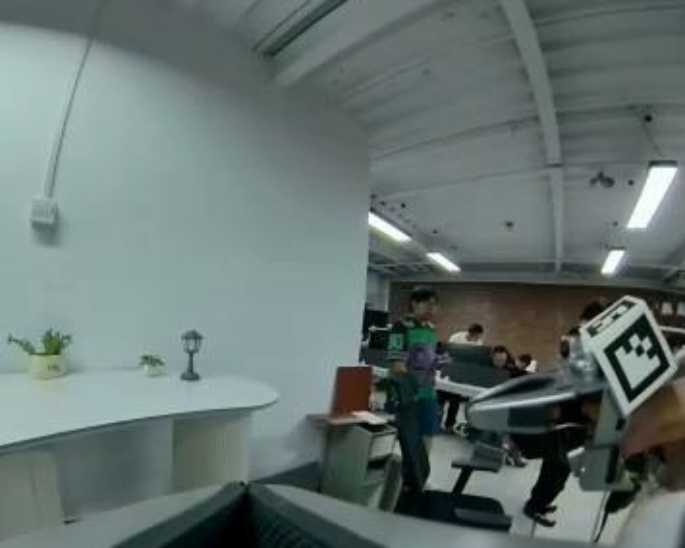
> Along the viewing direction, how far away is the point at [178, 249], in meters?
1.20 metres
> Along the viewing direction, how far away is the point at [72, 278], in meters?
0.82 metres
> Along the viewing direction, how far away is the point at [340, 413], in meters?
2.01 metres
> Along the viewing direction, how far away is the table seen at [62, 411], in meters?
0.44 metres
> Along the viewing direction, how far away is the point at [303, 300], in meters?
1.86 metres
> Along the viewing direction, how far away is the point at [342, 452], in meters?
1.80 metres
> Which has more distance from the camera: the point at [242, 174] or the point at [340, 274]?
The point at [340, 274]
